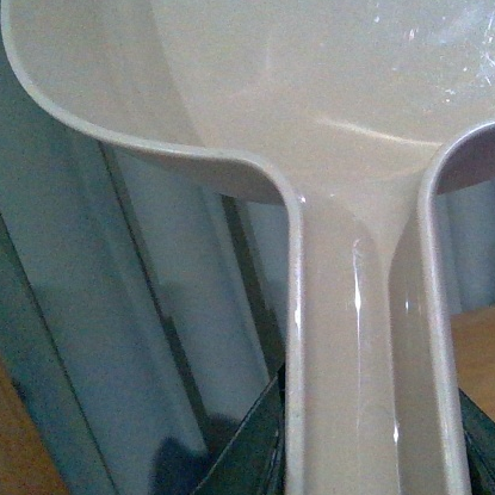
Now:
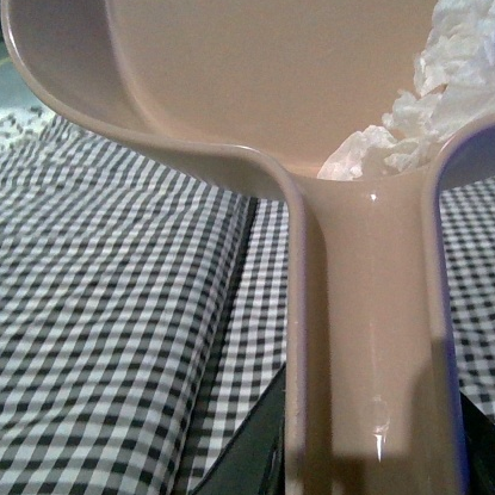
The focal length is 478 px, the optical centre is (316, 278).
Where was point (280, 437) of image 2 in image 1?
on the gripper
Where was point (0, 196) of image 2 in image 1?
out of view
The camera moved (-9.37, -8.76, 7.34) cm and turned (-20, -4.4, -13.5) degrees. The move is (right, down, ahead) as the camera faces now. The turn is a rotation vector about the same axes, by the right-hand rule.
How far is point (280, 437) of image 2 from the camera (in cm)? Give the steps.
Same point in image 1: it moves with the camera, so can't triangulate
Depth ≈ 7.5 cm
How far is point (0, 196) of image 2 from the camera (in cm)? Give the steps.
Same point in image 1: out of view, so can't triangulate
Depth ≈ 73.7 cm
